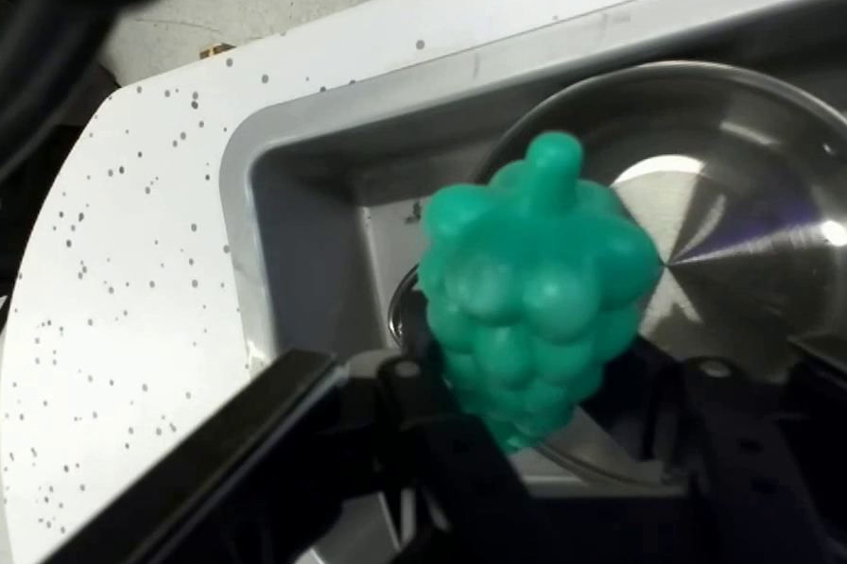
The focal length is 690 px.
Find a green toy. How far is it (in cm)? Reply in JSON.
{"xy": [539, 265], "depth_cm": 12.4}
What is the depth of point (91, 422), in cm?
30.2
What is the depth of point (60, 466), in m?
0.312
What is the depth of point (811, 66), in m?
0.221
